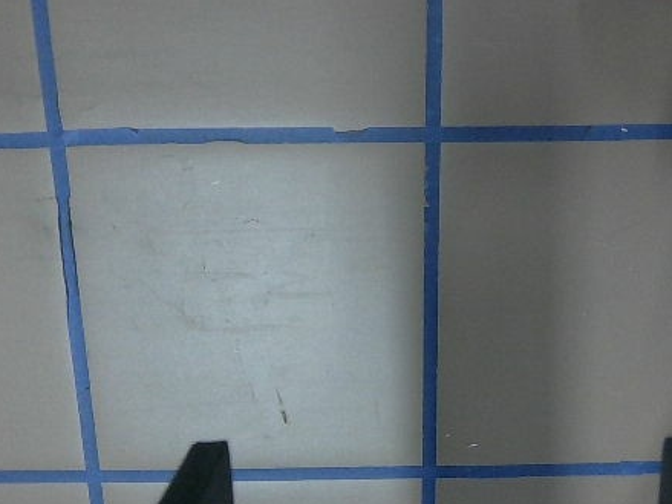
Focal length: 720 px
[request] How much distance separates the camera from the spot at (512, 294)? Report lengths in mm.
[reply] Around 473 mm.
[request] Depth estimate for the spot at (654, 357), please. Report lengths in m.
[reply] It's roughly 0.475 m from the lens.
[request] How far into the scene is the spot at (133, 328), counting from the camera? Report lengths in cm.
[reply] 49.3 cm from the camera.
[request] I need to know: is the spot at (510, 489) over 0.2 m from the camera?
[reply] yes
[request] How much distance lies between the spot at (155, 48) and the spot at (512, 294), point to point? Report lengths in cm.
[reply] About 27.5 cm apart.
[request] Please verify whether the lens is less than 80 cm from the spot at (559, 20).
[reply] yes
